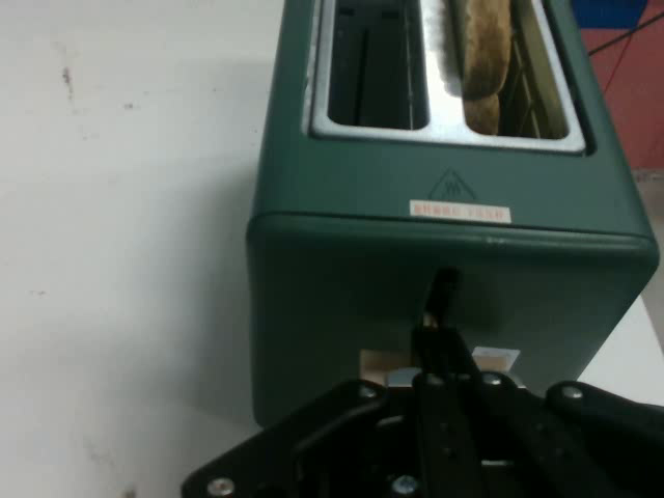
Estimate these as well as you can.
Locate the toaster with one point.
<342, 269>

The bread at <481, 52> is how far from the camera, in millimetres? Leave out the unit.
230

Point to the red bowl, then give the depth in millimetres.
no red bowl in view

